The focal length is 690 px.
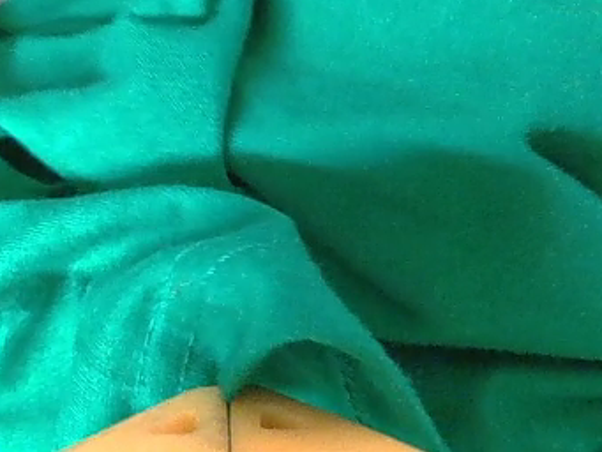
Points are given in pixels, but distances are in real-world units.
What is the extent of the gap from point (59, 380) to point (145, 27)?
0.237 feet

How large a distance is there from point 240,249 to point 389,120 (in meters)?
0.039

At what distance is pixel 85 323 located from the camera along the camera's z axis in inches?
4.93

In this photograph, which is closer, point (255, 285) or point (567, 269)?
point (255, 285)

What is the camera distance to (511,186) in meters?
0.130

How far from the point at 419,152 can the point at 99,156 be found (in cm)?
6.2

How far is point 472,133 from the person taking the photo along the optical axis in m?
0.128

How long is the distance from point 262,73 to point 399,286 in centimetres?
5.1

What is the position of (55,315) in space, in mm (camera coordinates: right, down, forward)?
(-48, 18, 133)

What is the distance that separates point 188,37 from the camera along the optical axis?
5.34 inches

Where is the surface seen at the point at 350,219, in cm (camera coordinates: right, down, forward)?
(0.9, -0.1, 13.3)

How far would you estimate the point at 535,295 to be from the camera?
0.138m

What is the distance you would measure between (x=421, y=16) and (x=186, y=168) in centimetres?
5.5

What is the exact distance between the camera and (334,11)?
14.1cm

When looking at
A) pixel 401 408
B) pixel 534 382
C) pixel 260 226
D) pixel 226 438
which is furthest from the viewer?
pixel 534 382

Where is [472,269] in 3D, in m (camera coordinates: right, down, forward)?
(0.032, 0.008, 0.136)

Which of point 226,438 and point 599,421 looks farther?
point 599,421

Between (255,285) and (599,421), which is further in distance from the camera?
(599,421)

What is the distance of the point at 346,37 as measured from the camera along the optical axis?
0.139m

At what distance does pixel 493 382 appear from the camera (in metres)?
0.153

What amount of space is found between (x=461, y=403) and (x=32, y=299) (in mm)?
91

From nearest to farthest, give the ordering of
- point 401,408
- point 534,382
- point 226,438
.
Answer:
1. point 226,438
2. point 401,408
3. point 534,382

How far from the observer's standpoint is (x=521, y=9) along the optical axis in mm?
131
